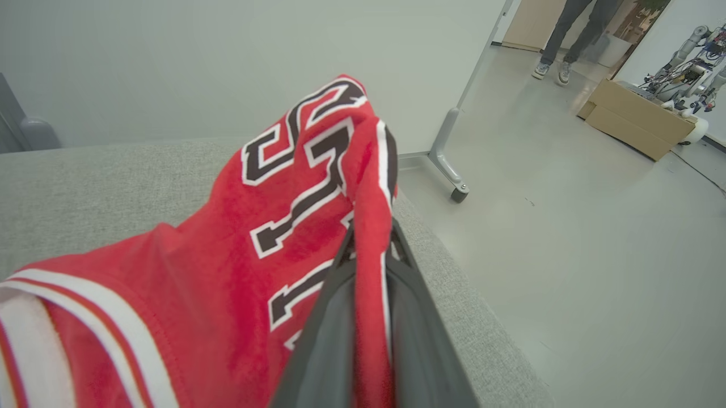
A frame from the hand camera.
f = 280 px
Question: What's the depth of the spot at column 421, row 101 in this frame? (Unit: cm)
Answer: That's 80.0cm.

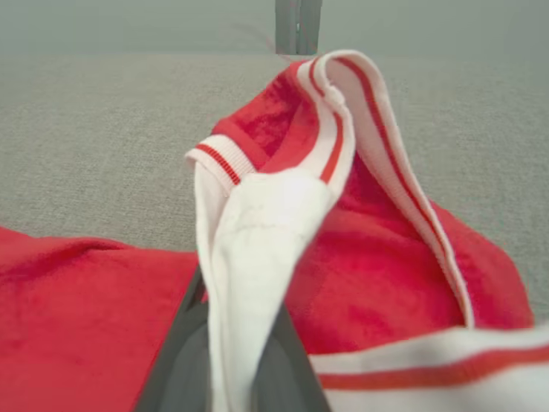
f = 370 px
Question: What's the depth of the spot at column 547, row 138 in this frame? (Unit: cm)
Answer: That's 25.5cm.

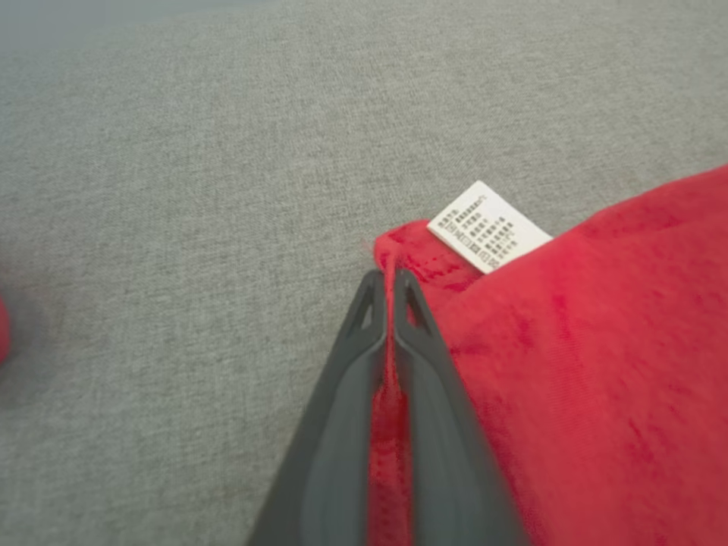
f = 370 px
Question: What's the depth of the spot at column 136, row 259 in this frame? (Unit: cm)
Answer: That's 12.1cm.

